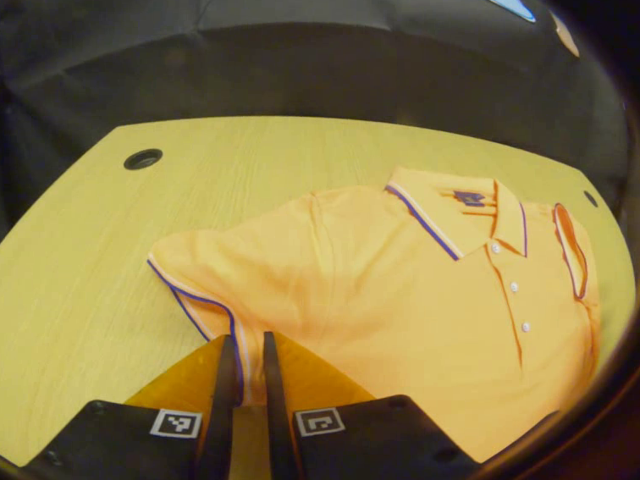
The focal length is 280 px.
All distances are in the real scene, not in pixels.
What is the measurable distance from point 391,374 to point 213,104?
1.627ft

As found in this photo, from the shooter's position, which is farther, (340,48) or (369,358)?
(340,48)

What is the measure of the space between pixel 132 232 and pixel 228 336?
0.512 ft

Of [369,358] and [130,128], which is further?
[130,128]

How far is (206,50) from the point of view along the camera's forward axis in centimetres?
31.2

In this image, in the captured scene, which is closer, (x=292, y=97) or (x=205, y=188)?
(x=205, y=188)

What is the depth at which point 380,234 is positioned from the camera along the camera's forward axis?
0.751 feet

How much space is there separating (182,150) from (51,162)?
511 millimetres

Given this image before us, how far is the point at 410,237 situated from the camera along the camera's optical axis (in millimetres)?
233

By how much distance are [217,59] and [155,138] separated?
0.615ft

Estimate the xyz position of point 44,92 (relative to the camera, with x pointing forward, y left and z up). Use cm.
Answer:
(27.3, 59.2, 38.5)

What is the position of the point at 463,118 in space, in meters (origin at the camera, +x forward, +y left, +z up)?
(0.425, -0.299, 0.250)

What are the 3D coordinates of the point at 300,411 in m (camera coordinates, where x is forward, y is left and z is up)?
(0.070, 0.002, -0.061)

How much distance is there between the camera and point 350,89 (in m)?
0.389

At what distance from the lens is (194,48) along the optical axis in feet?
1.002

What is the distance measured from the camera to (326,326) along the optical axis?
0.539 ft

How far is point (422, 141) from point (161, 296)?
43.8cm

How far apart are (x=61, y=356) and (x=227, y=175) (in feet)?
0.865

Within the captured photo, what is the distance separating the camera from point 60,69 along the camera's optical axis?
0.252m

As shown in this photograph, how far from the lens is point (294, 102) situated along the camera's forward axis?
1.326ft

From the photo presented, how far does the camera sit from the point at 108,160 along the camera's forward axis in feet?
0.949
